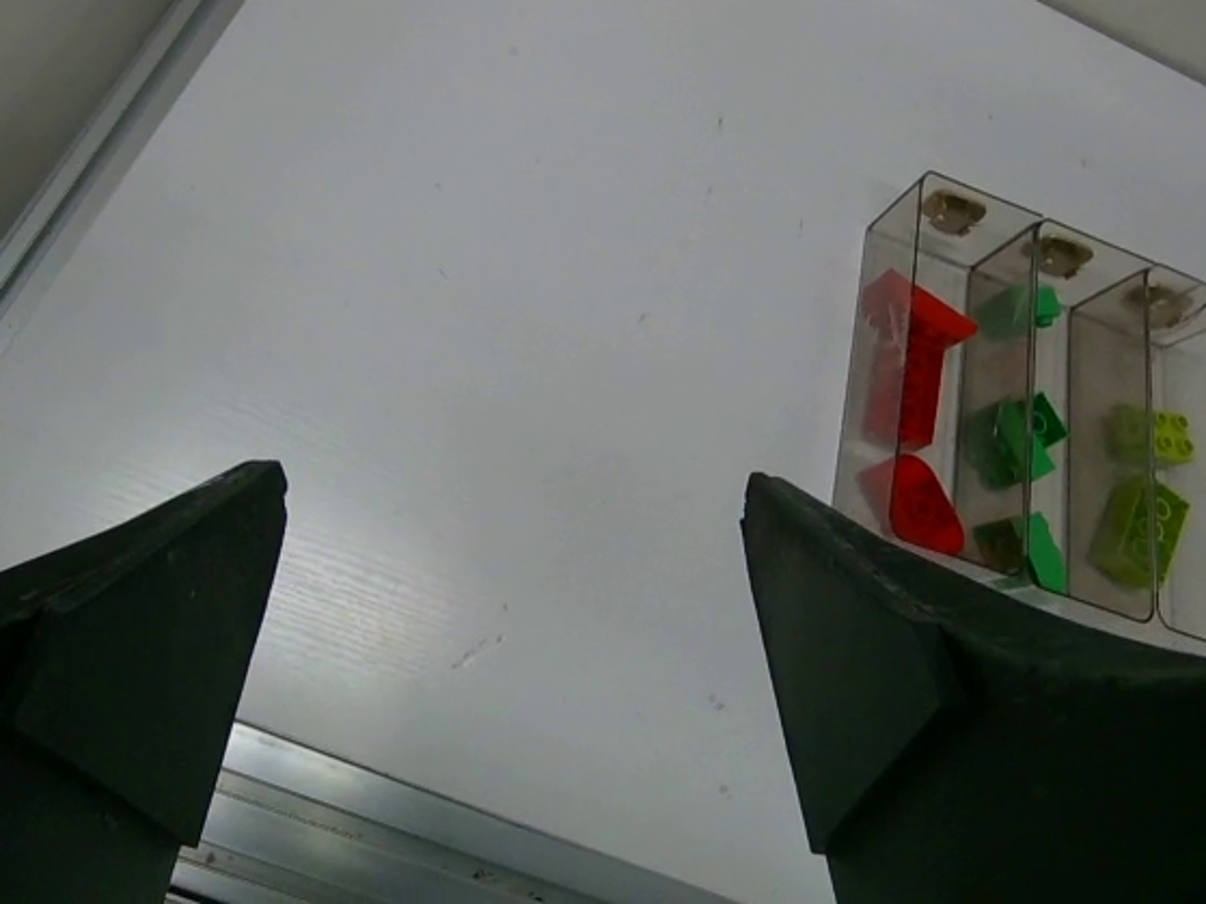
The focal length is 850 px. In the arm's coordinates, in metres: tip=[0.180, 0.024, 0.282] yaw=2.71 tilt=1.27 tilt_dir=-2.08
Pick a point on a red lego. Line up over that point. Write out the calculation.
Red lego: pixel (905, 495)
Spot straight below the gripper: (385, 637)
Gap right in the picture ≈ 0.276 m
Gap up in the picture ≈ 0.083 m
Picture right, in the arm's axes = (cos(yaw), sin(yaw)) = (cos(2.71), sin(2.71)) = (-0.908, 0.418)
Picture up, in the arm's axes = (-sin(yaw), cos(yaw)) = (-0.418, -0.908)
Move = gap right × picture right + gap up × picture up = 0.276 × (-0.908, 0.418) + 0.083 × (-0.418, -0.908) = (-0.285, 0.040) m
New position = tip + move = (0.180, 0.024) + (-0.285, 0.040) = (-0.105, 0.064) m
Length of the move = √((-0.285)² + 0.040²) = 0.288 m
Already lined up (within 0.02 m)? 0.288 ≥ 0.02, so no
